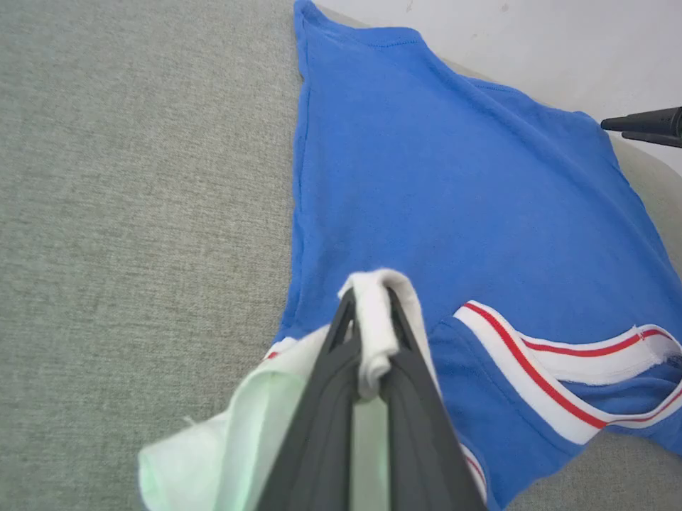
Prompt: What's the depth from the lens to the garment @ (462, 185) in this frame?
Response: Around 0.234 metres.

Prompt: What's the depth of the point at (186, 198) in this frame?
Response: Around 0.170 metres.

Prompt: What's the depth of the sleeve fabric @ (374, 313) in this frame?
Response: Around 0.084 metres.

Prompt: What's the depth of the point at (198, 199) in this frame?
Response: Around 0.172 metres.

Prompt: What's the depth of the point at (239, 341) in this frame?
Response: Around 0.152 metres.

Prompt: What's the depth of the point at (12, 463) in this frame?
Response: Around 0.120 metres.

